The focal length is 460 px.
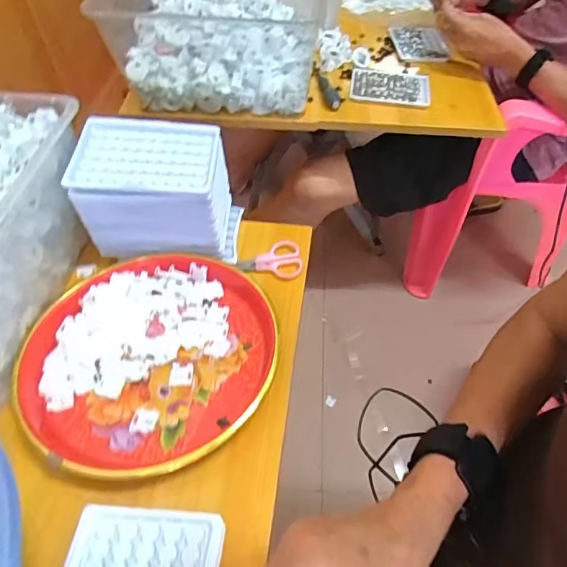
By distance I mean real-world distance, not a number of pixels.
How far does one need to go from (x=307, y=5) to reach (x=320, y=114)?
34.8 cm

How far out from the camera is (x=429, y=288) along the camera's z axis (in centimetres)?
108.1

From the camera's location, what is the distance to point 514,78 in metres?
0.775

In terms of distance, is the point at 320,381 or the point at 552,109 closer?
the point at 552,109

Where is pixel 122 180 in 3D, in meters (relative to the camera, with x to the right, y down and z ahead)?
(-0.147, -0.096, 0.446)

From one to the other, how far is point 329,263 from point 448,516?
2.903ft

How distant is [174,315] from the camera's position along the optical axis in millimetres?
475

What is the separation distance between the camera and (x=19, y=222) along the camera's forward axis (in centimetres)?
42.0

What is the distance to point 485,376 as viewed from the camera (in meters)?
0.343

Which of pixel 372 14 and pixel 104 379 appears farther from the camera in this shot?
pixel 372 14

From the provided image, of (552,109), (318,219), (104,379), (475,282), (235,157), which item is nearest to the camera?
(104,379)

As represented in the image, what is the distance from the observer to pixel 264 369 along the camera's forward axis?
433mm

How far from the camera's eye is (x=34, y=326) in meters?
0.450

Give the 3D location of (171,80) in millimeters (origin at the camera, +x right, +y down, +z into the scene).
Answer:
(-158, -292, 677)

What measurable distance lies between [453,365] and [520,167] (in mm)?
442

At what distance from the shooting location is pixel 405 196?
0.882 m

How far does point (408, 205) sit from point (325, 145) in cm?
21.7

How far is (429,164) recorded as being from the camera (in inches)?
34.44

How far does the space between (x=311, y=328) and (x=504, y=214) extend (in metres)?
0.649

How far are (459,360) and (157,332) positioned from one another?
2.472 ft

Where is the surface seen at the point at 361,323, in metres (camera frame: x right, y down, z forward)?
(0.187, 0.095, 1.080)

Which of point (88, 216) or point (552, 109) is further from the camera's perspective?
point (552, 109)

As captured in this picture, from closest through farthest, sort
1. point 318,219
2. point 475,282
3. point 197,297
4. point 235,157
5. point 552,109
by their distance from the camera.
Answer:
point 197,297, point 552,109, point 318,219, point 475,282, point 235,157
